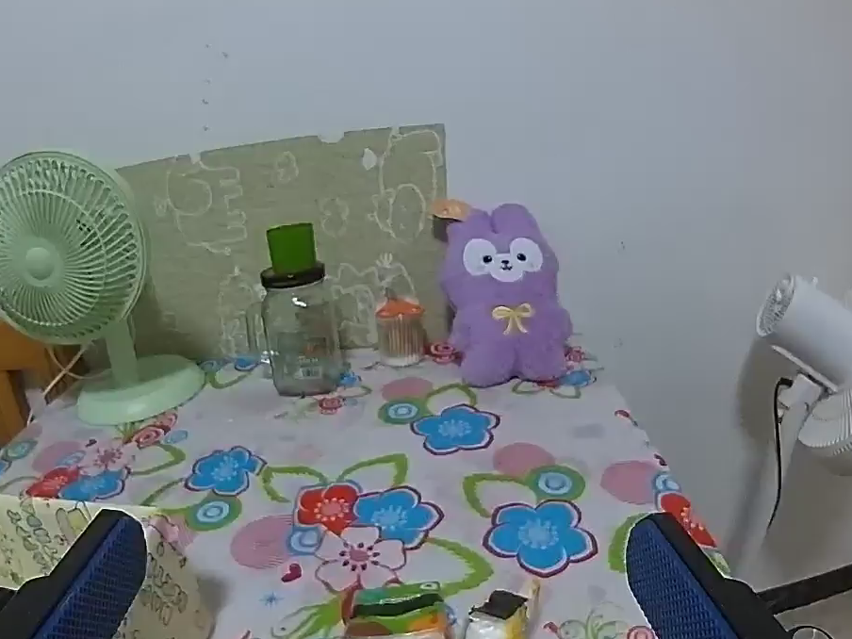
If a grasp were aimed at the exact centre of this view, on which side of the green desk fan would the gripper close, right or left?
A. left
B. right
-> B
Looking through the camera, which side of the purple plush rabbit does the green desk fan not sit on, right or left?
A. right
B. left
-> A
